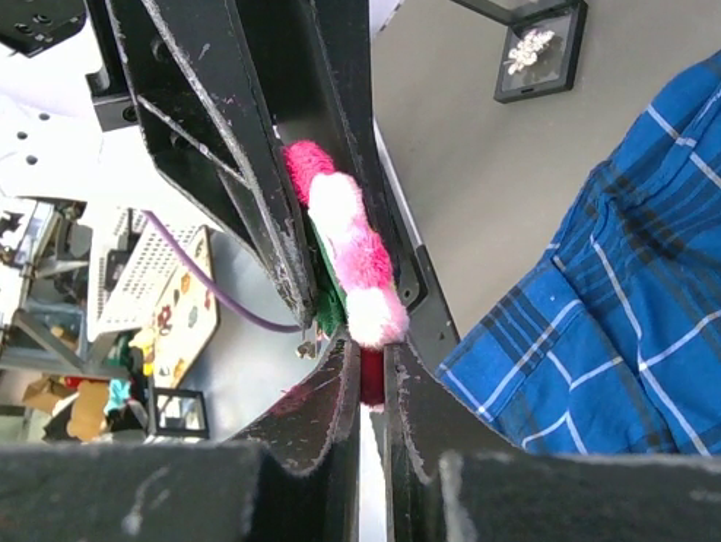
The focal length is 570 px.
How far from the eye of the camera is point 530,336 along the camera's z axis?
14.59 inches

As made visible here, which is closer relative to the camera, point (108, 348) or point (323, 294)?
point (323, 294)

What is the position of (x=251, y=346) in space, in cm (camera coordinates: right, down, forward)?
(-13.4, 9.3, 72.0)

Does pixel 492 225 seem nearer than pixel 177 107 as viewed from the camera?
No

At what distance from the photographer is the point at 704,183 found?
307 mm

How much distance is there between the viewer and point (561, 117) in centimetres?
40.3

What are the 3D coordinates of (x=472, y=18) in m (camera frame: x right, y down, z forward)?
(0.102, -0.231, 0.511)

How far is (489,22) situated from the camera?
490 mm

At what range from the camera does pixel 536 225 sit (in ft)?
1.320

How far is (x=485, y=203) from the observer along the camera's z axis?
450 mm

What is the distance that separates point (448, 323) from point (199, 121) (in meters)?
0.327

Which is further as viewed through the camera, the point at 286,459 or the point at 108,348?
the point at 108,348

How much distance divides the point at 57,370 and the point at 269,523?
418.7cm

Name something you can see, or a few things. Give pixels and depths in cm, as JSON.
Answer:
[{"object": "brooch", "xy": [529, 50], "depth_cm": 42.3}]

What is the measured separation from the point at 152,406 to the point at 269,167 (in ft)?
2.483

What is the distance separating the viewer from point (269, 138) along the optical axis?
13.2 cm

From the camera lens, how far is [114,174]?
1.385ft

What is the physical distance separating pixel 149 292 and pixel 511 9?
750 mm
